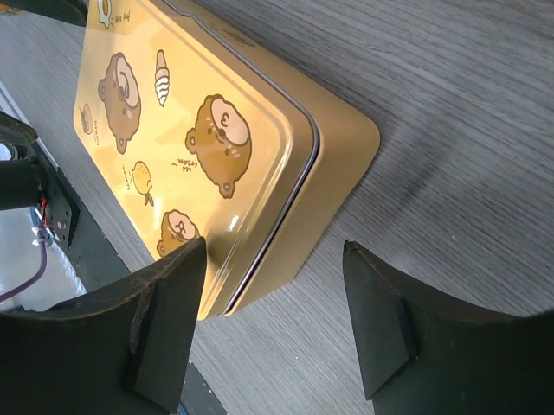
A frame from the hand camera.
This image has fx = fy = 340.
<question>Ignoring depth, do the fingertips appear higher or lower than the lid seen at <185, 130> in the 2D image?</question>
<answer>lower</answer>
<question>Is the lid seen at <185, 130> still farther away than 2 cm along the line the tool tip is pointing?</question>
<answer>yes</answer>
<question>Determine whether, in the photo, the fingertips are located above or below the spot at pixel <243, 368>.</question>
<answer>above</answer>
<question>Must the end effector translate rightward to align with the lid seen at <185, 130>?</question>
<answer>no</answer>
